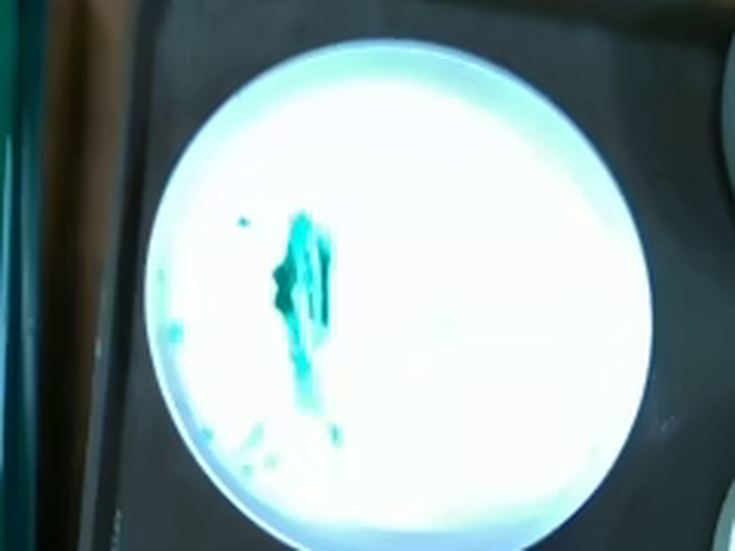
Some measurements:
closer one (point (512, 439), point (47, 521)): point (47, 521)
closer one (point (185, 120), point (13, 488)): point (13, 488)
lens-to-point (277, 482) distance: 340 millimetres
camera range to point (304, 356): 351 millimetres
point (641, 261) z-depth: 383 millimetres
